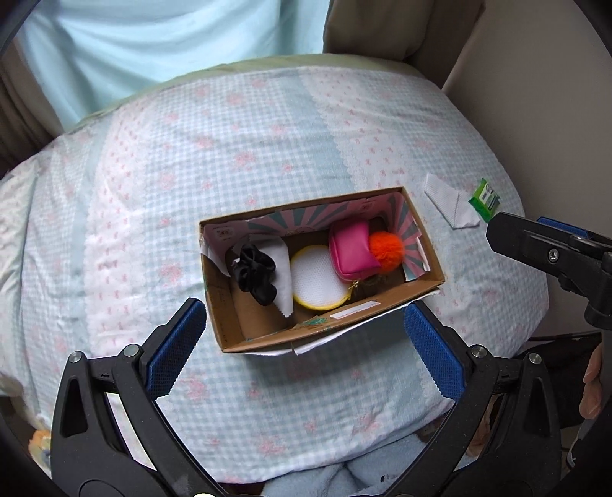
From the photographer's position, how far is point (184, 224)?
392 mm

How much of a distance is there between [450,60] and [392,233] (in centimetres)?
89.6

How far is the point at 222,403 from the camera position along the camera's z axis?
28.7 centimetres

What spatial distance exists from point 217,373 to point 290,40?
1122 mm

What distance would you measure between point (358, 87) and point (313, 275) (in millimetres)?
550

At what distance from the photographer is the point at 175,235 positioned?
384 mm

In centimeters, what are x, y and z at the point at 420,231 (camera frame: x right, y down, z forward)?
(17.3, -0.3, 33.1)

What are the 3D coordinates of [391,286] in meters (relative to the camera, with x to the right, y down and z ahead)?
(0.146, 0.091, 0.383)

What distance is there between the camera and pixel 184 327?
0.283ft

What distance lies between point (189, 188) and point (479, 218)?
2.147 ft

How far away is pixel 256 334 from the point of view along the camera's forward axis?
333mm

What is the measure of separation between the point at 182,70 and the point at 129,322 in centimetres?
93.9

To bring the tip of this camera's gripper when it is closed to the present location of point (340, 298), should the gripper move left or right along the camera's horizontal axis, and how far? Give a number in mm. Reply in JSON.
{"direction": "right", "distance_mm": 53}

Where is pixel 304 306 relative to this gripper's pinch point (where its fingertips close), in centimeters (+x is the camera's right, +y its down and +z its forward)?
(-0.3, 7.9, 22.9)

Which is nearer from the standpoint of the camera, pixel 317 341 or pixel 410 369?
pixel 317 341

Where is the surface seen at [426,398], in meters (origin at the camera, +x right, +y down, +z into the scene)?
(0.217, 0.297, 0.308)

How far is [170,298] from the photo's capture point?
34.2 centimetres

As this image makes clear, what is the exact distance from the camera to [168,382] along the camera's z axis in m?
0.067

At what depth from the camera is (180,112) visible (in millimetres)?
493

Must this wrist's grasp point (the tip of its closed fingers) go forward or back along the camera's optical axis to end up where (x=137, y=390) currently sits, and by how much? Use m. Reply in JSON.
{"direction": "back", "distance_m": 0.084}

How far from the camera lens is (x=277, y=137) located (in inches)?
18.82

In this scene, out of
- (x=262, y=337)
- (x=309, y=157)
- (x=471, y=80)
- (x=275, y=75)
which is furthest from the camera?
(x=471, y=80)

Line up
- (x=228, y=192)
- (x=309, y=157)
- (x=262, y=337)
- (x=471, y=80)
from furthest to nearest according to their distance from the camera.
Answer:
(x=471, y=80), (x=309, y=157), (x=228, y=192), (x=262, y=337)

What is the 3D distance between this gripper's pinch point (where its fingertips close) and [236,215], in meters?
0.209

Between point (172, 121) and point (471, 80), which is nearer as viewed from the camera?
point (172, 121)

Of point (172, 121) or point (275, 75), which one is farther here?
point (275, 75)

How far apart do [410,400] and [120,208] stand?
2.241ft
